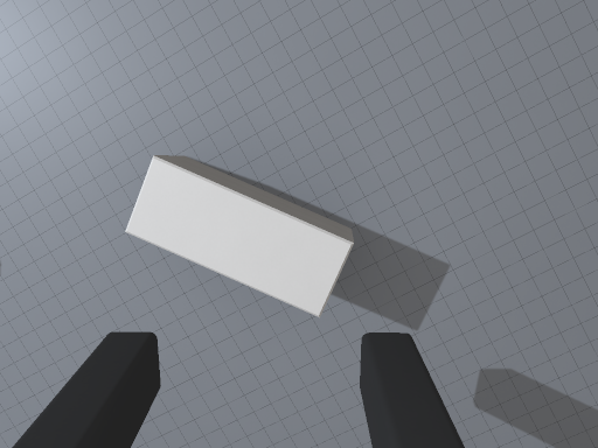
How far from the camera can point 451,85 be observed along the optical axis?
19.3 centimetres

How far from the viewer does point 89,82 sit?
20.5cm

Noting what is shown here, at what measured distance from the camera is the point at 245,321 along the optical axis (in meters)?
0.21

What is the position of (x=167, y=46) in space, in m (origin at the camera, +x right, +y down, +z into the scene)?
(-0.055, -0.075, 0.200)

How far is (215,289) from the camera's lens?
214mm

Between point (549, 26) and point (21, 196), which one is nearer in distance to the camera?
point (549, 26)

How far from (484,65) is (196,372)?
18.2 centimetres

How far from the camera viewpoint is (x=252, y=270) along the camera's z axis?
0.17 m

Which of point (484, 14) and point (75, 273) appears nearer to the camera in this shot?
point (484, 14)

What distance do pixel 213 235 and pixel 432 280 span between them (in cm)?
9.7

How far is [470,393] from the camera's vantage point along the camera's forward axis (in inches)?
8.32

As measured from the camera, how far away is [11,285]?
22.2 centimetres

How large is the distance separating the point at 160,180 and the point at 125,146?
0.05m

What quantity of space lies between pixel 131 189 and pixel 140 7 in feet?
0.25

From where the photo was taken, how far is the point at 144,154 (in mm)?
208

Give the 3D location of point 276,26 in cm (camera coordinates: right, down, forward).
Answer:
(-0.9, -8.1, 19.6)
